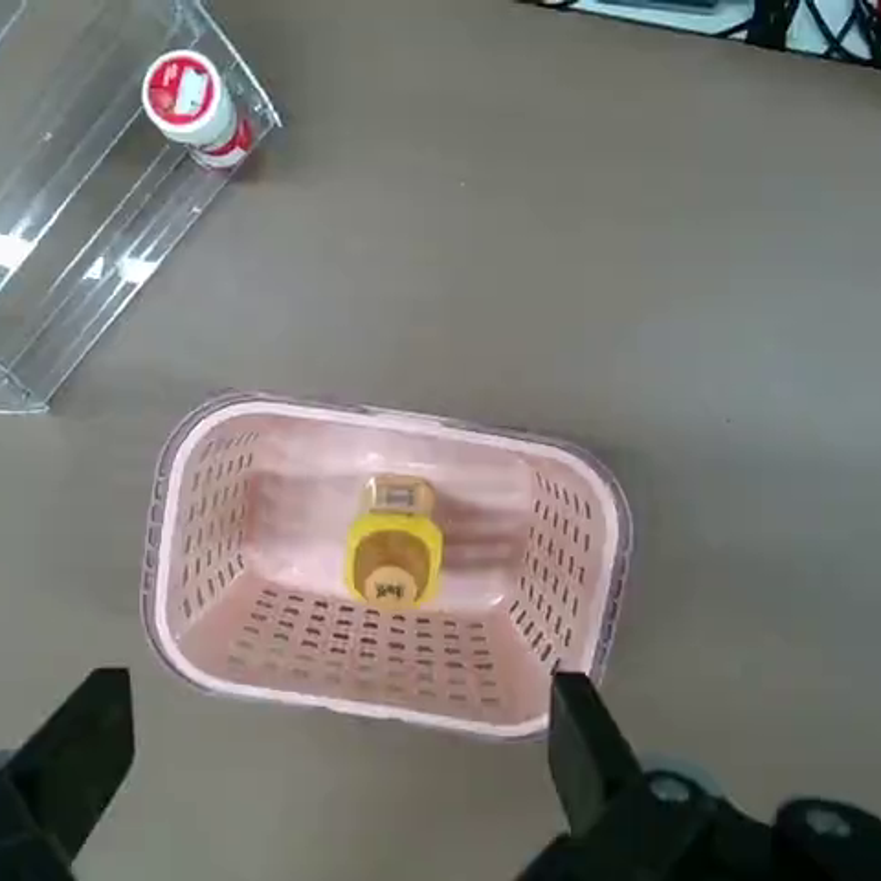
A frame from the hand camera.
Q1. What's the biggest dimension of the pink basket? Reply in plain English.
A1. The true length of the pink basket, not its pixel size, is 29.9 cm.

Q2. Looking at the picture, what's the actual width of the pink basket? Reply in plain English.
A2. The pink basket has a width of 19.9 cm.

